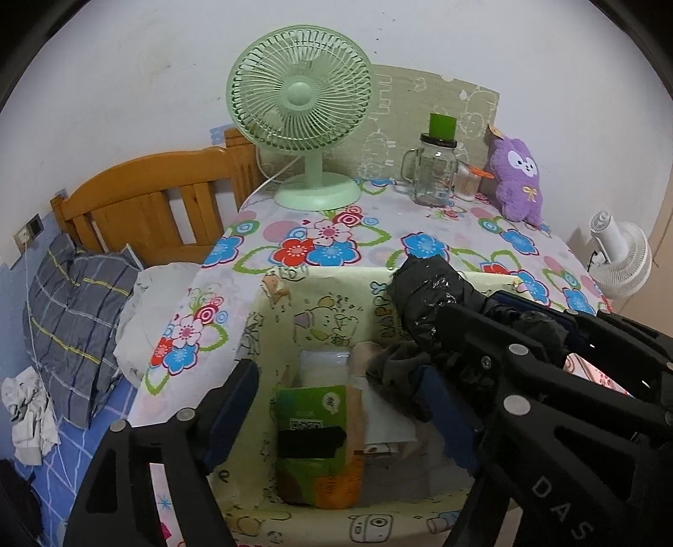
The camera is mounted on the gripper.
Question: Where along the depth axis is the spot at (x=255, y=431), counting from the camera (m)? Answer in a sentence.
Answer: It's roughly 0.114 m from the lens.

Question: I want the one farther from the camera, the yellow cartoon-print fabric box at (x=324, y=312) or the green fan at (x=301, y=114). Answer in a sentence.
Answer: The green fan is deeper.

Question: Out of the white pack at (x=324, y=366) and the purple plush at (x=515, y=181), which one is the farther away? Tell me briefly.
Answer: Probably the purple plush.

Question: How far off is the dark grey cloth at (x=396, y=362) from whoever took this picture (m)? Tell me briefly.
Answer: Roughly 0.150 m from the viewpoint.

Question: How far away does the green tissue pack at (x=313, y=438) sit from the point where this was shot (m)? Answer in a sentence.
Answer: The depth is 0.128 m.

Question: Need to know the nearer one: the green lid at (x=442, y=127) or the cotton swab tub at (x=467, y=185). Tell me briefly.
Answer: The green lid.

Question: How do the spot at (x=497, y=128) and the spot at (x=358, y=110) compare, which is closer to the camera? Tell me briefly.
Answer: The spot at (x=358, y=110), by the look of it.

